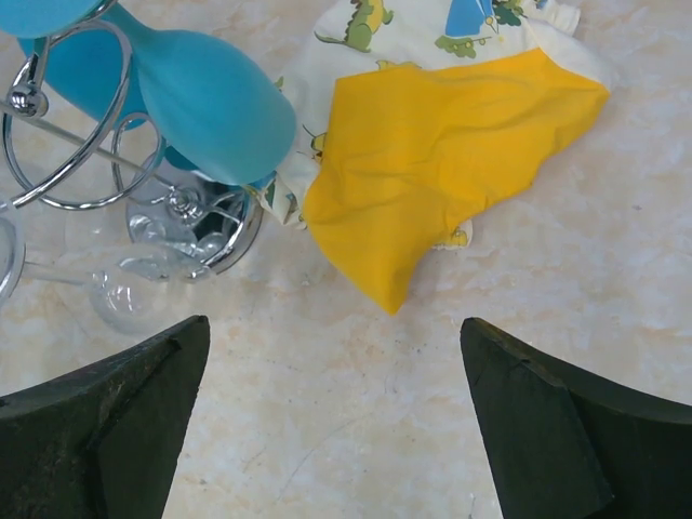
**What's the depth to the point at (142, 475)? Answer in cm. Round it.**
About 10 centimetres from the camera.

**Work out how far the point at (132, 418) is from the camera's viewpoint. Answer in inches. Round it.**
Roughly 4 inches.

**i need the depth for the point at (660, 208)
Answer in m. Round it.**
Its depth is about 0.35 metres.

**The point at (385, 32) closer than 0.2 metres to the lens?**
No.

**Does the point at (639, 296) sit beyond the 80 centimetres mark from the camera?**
No.

